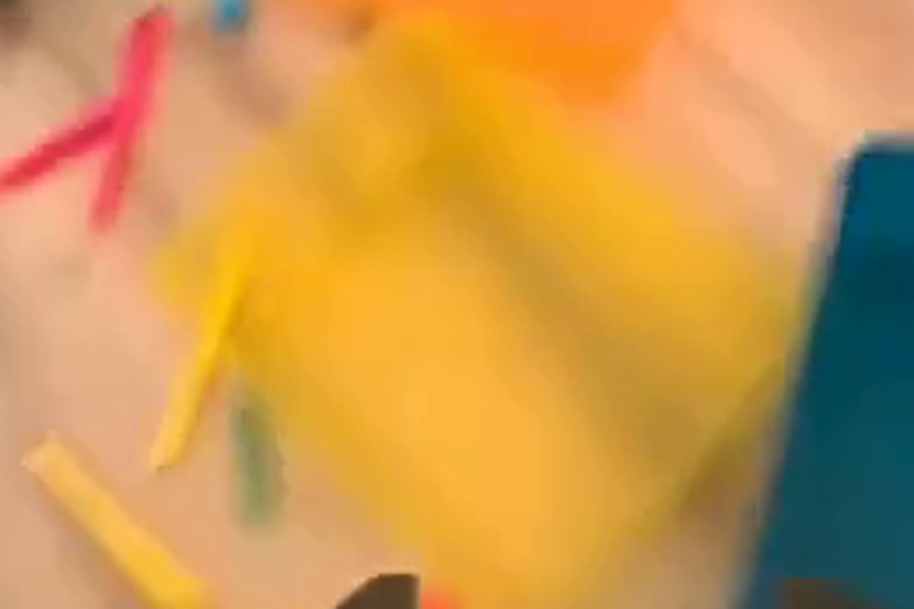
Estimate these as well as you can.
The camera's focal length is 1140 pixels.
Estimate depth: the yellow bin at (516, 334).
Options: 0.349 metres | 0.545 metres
0.545 metres

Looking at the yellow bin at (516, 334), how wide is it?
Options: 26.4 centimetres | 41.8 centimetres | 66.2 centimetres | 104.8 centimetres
26.4 centimetres

